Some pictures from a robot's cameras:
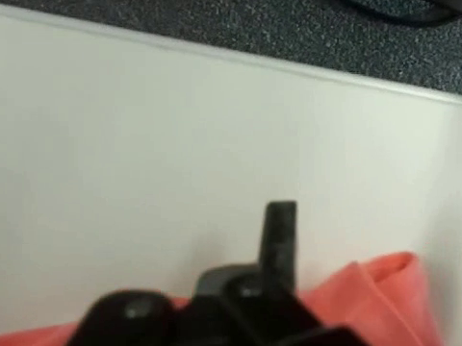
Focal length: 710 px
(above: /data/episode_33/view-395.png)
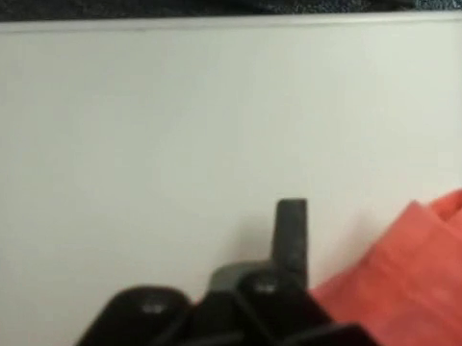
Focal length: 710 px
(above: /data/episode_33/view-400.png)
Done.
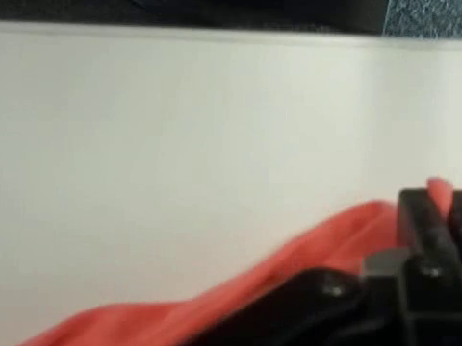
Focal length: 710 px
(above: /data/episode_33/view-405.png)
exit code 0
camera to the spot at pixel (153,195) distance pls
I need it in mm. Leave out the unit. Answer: 197
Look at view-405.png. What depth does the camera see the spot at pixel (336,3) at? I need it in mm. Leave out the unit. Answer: 908
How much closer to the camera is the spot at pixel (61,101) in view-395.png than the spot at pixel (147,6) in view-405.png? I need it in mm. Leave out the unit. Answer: 724
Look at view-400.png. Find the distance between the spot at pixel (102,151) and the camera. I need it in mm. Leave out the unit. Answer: 188
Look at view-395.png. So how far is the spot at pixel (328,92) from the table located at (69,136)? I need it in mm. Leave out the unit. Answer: 78
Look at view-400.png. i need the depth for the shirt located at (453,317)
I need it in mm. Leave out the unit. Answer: 175
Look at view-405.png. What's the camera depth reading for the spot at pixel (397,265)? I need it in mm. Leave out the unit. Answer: 135
